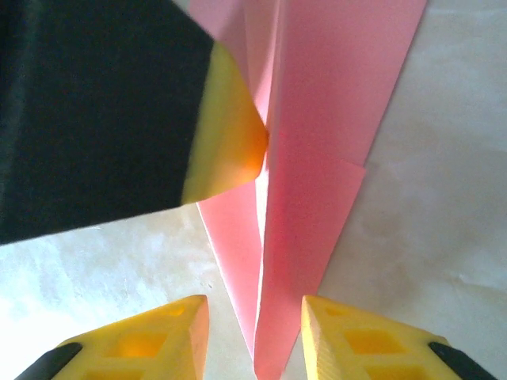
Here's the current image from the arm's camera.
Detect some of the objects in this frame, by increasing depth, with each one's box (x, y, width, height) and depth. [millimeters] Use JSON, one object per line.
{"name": "black yellow marker", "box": [0, 0, 267, 244], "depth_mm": 54}
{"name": "pink paper airplane", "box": [189, 0, 236, 380], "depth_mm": 108}

